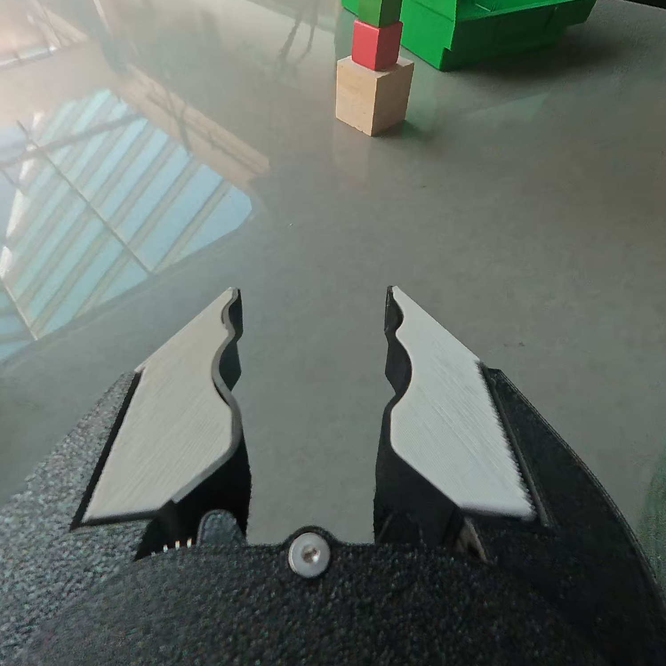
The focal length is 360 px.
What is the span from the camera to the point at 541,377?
0.689ft

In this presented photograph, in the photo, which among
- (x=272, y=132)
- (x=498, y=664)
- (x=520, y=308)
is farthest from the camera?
(x=272, y=132)

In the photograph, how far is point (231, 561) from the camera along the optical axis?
5.1 centimetres

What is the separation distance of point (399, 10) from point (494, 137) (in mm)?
139

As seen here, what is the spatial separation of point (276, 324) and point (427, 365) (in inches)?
5.70

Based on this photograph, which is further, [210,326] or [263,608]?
[210,326]

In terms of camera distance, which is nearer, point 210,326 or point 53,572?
point 53,572

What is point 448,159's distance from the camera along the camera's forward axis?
0.329m

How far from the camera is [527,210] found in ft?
0.954

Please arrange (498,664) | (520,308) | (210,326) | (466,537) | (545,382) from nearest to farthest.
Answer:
(498,664) → (466,537) → (210,326) → (545,382) → (520,308)

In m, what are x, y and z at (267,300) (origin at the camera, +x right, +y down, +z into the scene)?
(-0.045, -0.022, 0.237)

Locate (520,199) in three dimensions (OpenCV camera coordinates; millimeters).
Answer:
(152, -109, 298)

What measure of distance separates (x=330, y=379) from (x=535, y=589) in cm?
15.6

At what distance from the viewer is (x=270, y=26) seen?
51.0 centimetres

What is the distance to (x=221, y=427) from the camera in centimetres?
7.6

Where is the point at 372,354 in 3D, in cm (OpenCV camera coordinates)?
(2.3, 1.3, 21.6)

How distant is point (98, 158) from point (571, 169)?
1.407 ft

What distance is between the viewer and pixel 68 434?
0.605 ft

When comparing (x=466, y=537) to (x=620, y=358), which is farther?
(x=620, y=358)

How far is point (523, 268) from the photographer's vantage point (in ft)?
0.841

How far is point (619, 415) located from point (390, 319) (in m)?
0.155

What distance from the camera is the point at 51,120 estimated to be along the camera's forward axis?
0.360 m

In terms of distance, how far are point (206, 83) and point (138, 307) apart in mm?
327
